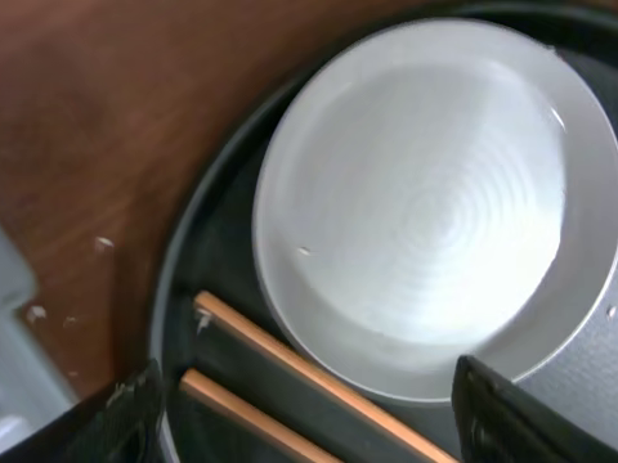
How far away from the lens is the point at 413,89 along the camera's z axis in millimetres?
210

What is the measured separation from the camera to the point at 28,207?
20.7 cm

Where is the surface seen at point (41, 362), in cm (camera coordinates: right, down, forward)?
(-12.2, 6.0, 19.0)

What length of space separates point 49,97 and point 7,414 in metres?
0.143

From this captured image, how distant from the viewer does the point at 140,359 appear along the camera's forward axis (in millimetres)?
222

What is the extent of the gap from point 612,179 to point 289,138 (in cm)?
17.1

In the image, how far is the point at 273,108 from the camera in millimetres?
193

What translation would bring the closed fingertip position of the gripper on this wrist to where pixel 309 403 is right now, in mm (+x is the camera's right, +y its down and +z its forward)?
(1, 61, 135)

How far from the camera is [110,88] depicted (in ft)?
0.671

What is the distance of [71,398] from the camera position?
0.199m

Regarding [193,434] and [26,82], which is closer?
[26,82]

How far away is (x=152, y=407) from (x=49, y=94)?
179mm

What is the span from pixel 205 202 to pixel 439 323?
14.1 centimetres

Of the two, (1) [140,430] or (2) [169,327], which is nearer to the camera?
(1) [140,430]

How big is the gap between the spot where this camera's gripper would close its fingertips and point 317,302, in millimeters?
126

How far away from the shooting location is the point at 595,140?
0.713 feet

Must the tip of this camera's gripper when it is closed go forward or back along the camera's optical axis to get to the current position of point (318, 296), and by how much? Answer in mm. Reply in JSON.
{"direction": "forward", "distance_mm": 126}

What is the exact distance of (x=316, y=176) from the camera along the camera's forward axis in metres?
0.213

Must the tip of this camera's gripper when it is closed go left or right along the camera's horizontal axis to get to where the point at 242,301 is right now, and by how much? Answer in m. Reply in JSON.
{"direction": "left", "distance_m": 0.034}

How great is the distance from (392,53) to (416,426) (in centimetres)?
20.2

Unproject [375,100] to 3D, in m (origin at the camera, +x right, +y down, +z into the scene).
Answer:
(0.033, -0.066, 0.210)

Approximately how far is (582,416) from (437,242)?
144 mm

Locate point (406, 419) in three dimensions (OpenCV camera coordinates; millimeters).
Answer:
(55, 108, 237)

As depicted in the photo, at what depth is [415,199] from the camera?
21.9 cm

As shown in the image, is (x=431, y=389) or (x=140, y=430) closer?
(x=140, y=430)
